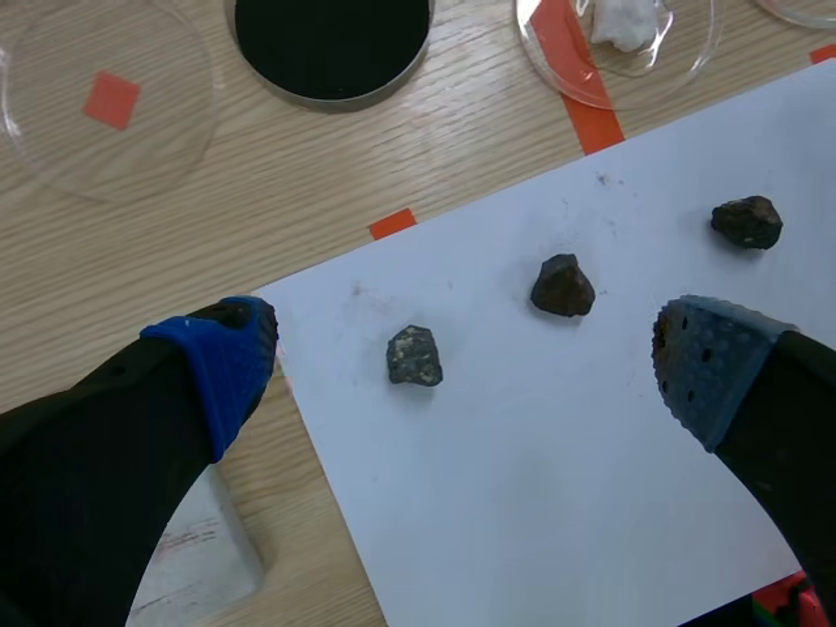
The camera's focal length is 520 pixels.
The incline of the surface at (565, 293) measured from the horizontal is 39 degrees.
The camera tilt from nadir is 3 degrees.
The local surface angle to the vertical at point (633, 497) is 89 degrees.
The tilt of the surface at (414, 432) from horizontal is 0 degrees.
